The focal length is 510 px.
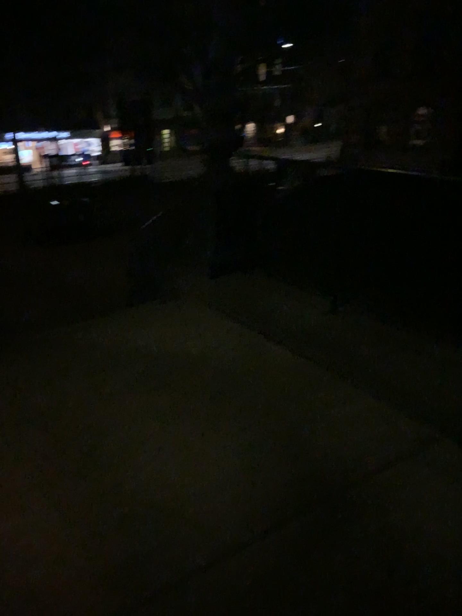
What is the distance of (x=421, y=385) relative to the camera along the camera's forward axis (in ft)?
9.07

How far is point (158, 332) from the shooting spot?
12.5ft

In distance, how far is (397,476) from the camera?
226cm

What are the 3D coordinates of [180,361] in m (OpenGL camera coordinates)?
(-0.32, -0.39, -3.35)

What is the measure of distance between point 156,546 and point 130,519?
181mm

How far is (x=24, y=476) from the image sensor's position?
2270mm

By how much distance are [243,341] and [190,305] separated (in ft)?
2.68

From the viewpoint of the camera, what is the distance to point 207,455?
7.89ft

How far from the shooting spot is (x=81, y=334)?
380 centimetres

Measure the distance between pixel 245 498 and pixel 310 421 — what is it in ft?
2.19

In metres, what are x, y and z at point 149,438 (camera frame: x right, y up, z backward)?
(-0.40, -0.68, -2.54)

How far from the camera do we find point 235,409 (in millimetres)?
2793

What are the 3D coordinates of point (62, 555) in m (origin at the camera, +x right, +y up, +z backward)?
(-0.61, -0.93, -1.87)

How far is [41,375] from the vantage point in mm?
3172

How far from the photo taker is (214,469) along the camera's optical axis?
2.31 metres

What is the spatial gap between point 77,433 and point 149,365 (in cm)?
79
